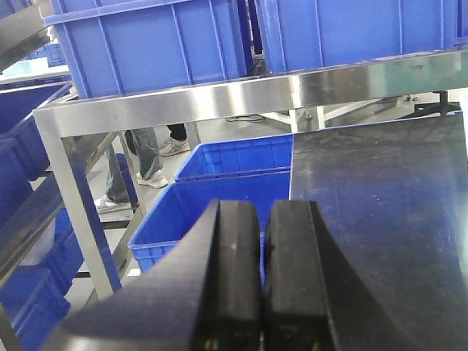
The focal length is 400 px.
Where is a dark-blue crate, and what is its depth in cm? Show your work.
Location: (183, 35)
Edges: (67, 59), (242, 29)
Apparent size = √((242 − 67)² + (59 − 29)²) = 178 px
Physical size ≈ 32.0 cm
Depth = focal length × physical size ÷ apparent size = 400 × 32.0 ÷ 178 = 71.9 cm
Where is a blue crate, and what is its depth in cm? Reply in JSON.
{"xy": [35, 306], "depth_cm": 108.8}
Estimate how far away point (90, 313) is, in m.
0.064
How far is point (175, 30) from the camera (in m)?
0.693
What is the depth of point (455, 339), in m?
0.264
